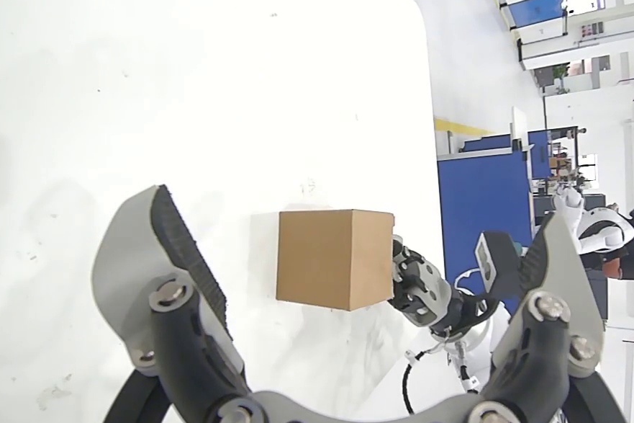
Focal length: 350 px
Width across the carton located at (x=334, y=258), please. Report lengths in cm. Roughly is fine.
10 cm
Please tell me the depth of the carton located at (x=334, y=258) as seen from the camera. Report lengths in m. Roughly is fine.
0.28 m
